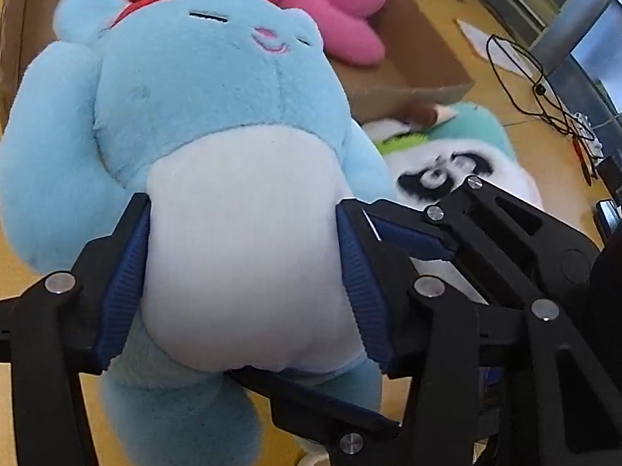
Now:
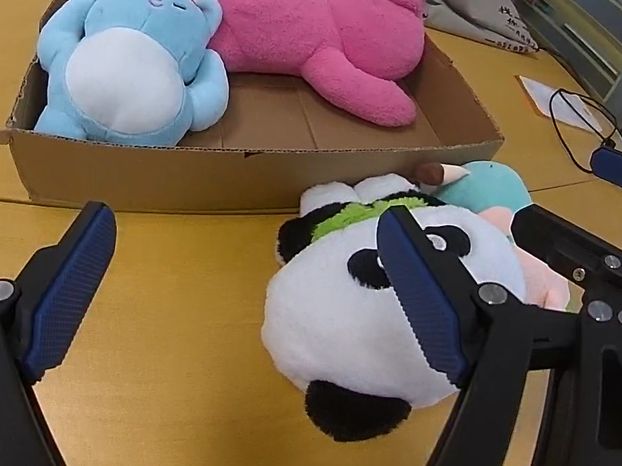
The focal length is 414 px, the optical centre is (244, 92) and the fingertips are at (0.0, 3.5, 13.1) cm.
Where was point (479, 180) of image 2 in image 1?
[468, 120]
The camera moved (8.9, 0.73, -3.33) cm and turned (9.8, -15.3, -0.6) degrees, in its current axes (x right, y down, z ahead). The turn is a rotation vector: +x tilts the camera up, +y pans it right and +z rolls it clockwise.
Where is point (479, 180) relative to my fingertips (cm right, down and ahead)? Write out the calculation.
In image 1: (468, 120)
Lens distortion: large, but it mostly cancels out here
Corrected for the turn = (468, 120) rotated by (-9.8, 15.3, 0.6) degrees = (650, 211)
Disparity in x = 650 - 479 = 171 px
Pixels from centre = 650 - 244 = 406 px
Depth = (focal length · move right - pixels from centre · move ahead) / disparity = (414 · 8.9 - 406 · (-3.33)) / 171 = (3684.6 - (-1351.98)) / 171 = 5036.58 / 171 = 29.5 cm
Right of the camera ≈ 19.3 cm
Down from the camera ≈ 7.2 cm
Offset = (right, down, depth) - fingertips = (19.3, 7.2, 29.5) - (0.0, 3.5, 13.1) = (19.3, 3.7, 16.4) cm
Between the fingers? no
